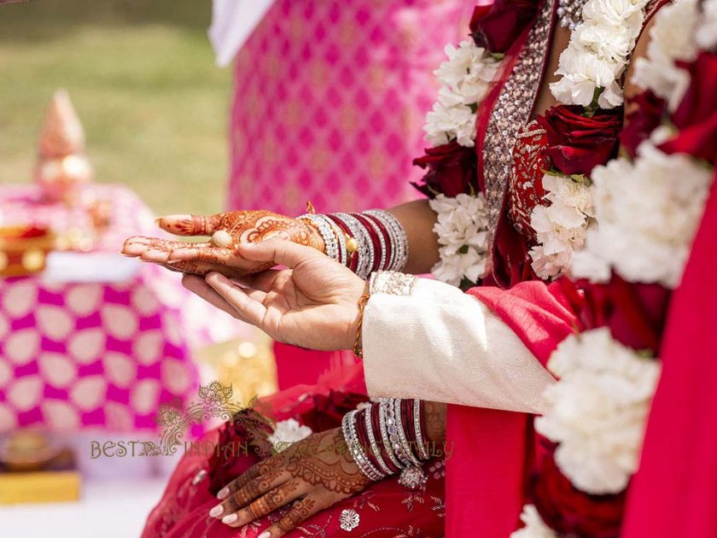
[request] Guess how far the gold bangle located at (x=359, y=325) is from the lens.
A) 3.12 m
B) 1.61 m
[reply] B
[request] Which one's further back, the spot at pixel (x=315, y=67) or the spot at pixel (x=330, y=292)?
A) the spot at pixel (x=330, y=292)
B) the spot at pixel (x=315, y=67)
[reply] B
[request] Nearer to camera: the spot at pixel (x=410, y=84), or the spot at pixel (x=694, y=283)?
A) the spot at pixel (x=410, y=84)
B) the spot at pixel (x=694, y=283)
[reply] B
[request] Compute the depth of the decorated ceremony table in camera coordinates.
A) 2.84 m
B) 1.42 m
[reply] A
